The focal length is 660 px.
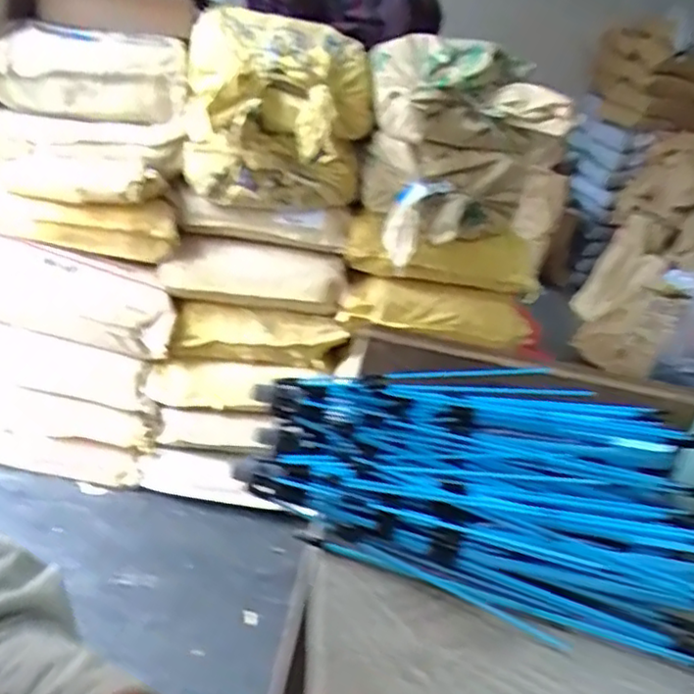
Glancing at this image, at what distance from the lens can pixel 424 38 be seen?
1.33 meters

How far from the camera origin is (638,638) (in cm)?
39.7

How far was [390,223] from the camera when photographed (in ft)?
4.35

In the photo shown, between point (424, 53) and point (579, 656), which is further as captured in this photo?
point (424, 53)

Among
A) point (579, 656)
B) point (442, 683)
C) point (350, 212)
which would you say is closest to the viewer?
point (442, 683)

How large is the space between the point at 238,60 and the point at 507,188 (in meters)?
0.59

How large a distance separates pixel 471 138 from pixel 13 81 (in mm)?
902

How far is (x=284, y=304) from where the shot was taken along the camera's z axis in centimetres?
143.3

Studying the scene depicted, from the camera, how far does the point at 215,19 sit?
127.9cm

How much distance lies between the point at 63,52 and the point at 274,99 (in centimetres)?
42.7

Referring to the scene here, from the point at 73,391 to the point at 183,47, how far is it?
77.3cm

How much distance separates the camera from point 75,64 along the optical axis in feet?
4.22

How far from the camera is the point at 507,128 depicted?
1.39 meters

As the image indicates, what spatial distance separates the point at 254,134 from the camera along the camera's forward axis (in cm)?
123.7

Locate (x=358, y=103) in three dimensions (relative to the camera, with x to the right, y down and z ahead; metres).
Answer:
(0.023, -0.488, 1.320)

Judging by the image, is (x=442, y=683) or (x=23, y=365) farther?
(x=23, y=365)

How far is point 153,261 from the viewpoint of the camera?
138.9cm

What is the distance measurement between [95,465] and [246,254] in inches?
23.97

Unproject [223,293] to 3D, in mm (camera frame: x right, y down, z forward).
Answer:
(-266, -115, 1421)

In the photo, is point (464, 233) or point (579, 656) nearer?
point (579, 656)

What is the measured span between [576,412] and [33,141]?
1196mm

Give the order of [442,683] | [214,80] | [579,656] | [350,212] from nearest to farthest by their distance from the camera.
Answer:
[442,683] < [579,656] < [214,80] < [350,212]

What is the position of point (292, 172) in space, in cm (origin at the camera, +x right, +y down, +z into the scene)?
(-10.8, -34.8, 131.0)
